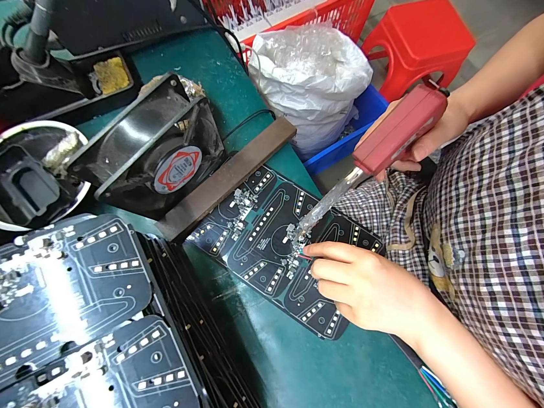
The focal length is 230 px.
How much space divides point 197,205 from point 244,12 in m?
1.169

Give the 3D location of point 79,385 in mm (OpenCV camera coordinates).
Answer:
(-116, 109, 140)

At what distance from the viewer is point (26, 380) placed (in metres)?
0.136

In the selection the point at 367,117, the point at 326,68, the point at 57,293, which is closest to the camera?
the point at 57,293

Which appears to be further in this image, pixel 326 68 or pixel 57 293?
pixel 326 68

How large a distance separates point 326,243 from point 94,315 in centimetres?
20.0

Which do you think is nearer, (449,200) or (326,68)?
(449,200)

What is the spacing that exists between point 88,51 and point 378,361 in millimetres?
520

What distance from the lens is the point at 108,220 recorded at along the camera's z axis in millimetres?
172

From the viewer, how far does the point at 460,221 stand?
21.7 centimetres

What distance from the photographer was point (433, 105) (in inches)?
7.44

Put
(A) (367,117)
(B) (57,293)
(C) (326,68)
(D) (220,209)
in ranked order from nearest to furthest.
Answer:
(B) (57,293) < (D) (220,209) < (C) (326,68) < (A) (367,117)

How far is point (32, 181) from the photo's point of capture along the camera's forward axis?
0.275 meters

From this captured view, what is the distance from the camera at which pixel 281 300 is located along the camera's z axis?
266 mm

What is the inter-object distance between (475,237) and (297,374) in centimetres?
22.1

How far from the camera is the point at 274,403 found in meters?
0.244

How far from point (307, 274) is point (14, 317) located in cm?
23.8

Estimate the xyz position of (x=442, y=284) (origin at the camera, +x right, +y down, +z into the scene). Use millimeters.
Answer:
(185, 88, 253)

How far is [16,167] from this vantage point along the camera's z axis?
276 millimetres

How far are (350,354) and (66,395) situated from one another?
243mm

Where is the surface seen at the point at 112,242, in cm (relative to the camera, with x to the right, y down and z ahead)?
(-11.6, 2.8, 16.8)

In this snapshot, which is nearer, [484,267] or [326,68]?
[484,267]

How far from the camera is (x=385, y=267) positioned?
21.3 cm
